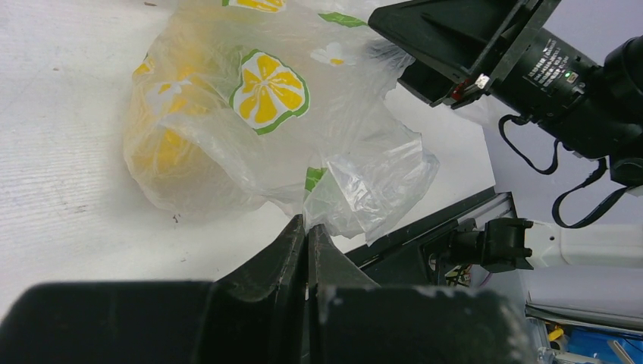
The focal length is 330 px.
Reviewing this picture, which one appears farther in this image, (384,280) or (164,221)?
(384,280)

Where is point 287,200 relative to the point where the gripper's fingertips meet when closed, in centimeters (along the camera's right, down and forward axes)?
(-0.9, -1.1, -0.4)

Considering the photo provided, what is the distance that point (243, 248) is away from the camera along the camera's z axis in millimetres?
386

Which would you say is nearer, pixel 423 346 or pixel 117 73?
pixel 423 346

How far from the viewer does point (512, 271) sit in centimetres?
79.0

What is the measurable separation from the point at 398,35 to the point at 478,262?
0.489 m

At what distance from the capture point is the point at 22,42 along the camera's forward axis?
28.6 cm

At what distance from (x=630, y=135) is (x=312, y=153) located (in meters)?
0.235

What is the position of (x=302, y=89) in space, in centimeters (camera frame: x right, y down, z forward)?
(-0.9, -5.2, 17.7)

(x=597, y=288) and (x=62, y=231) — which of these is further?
(x=597, y=288)

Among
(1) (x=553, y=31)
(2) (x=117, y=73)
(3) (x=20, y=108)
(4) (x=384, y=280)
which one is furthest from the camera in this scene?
(1) (x=553, y=31)

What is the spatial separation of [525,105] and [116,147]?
36.3cm

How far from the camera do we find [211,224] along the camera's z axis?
0.367 metres

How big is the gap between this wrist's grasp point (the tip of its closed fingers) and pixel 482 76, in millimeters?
163

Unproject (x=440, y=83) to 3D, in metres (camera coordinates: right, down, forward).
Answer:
(0.107, -0.090, 0.289)

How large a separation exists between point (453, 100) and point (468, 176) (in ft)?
1.694

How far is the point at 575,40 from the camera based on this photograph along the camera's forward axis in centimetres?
67.1

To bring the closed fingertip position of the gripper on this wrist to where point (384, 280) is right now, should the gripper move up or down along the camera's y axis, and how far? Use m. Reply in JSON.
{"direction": "down", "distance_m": 0.133}

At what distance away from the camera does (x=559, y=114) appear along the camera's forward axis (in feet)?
0.782

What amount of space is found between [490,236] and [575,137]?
0.341 metres

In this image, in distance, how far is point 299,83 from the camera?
180 mm

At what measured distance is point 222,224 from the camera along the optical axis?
1.227ft

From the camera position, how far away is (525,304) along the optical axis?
81.8 centimetres

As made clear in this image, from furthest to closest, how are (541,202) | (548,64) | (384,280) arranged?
(541,202)
(384,280)
(548,64)

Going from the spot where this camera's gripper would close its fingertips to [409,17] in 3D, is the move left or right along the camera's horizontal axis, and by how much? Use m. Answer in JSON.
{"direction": "right", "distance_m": 0.067}

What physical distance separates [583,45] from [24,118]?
911mm

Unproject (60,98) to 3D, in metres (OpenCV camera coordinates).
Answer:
(-0.238, -0.080, 0.297)
